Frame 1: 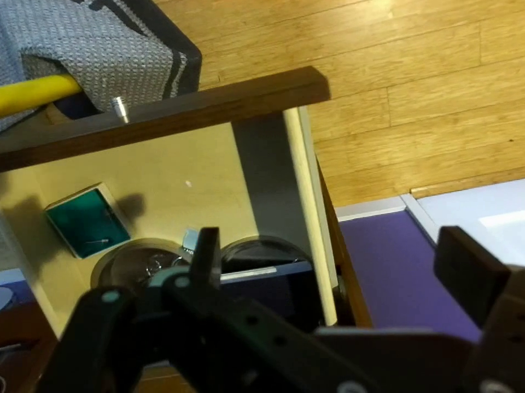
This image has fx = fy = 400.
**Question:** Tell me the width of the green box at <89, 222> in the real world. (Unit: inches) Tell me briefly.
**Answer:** Just about 3 in.

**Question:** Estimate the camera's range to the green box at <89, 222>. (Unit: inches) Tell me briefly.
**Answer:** Depth: 18 in.

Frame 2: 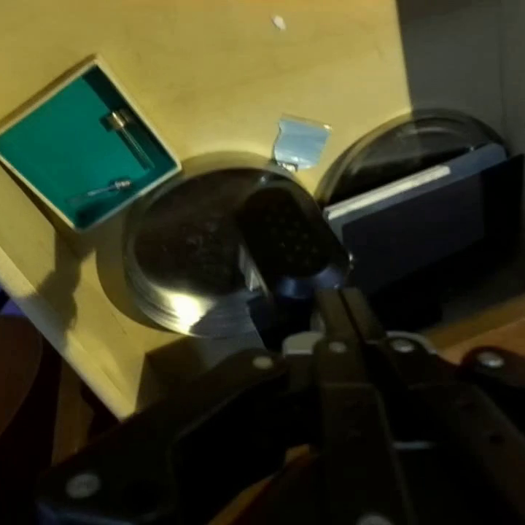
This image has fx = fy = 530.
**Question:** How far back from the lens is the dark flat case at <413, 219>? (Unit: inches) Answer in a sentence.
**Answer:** Its depth is about 13 in.

